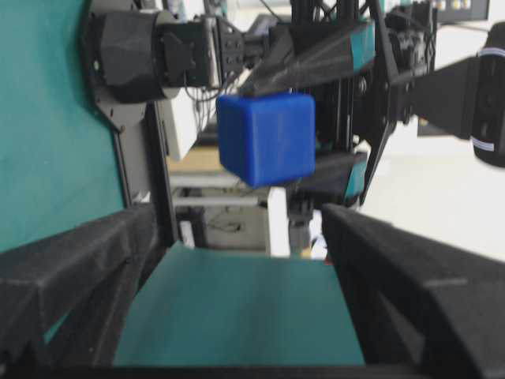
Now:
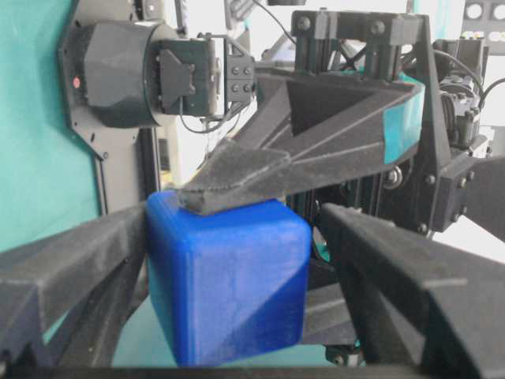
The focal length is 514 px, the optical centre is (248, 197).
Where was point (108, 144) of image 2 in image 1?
[124, 119]
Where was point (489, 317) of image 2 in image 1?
on the gripper
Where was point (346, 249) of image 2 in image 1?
on the gripper
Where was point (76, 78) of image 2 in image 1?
[95, 62]
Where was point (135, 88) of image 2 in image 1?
[146, 66]
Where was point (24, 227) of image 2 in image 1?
[65, 189]
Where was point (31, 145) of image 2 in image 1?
[65, 120]
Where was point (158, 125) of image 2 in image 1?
[166, 98]
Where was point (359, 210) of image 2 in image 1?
[343, 112]
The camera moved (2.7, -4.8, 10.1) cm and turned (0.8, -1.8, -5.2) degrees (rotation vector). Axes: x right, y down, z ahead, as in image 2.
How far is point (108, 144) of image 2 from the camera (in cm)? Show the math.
Match in image 1: (124, 119)
Lens distortion: small
Corrected for the turn = (124, 119) rotated by (-0.8, 1.8, 5.2) degrees = (148, 117)
Shift in x = 148 - 108 = 40 px
Pixels from centre = 148 - 248 = -100 px
Depth = (focal length * move right - pixels from centre * move ahead) / shift = (514 * 2.7 - (-100) * 10.1) / 40 = (1387.8 - (-1010)) / 40 = 2397.8 / 40 = 59.9 cm
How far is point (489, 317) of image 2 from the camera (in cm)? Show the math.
Match in image 1: it moves with the camera, so can't triangulate
Depth by eye ~ 7.9 cm
